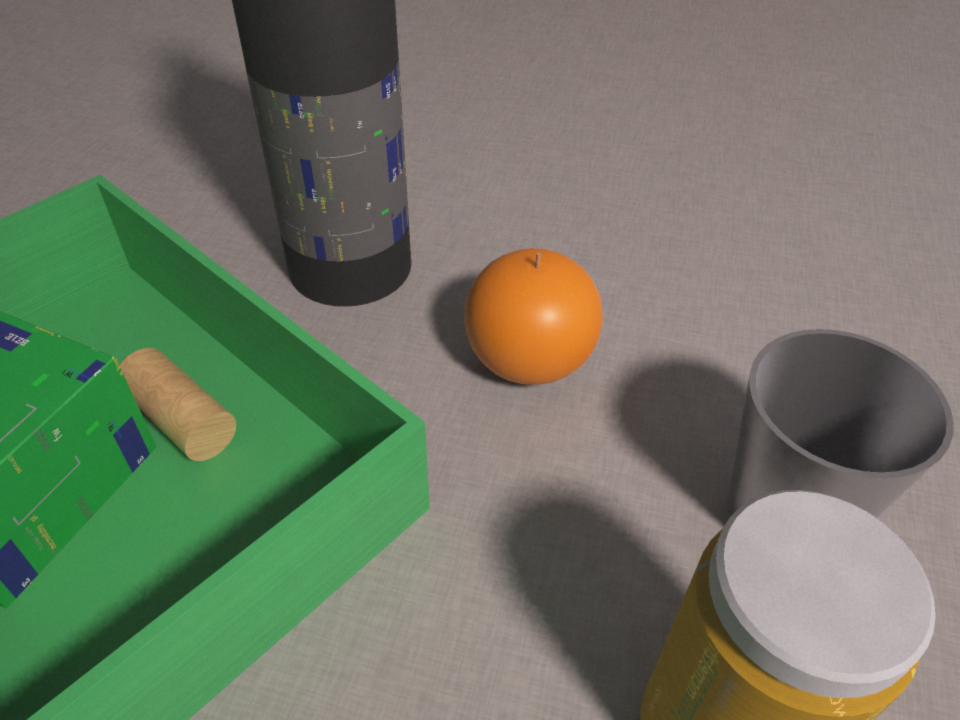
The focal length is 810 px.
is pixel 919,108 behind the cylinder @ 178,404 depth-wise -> yes
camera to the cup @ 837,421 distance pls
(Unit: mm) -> approx. 422mm
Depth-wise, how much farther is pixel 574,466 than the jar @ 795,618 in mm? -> approx. 215mm
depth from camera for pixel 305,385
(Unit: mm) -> approx. 453mm
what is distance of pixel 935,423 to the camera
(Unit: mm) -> approx. 366mm
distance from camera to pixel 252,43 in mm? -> approx. 427mm
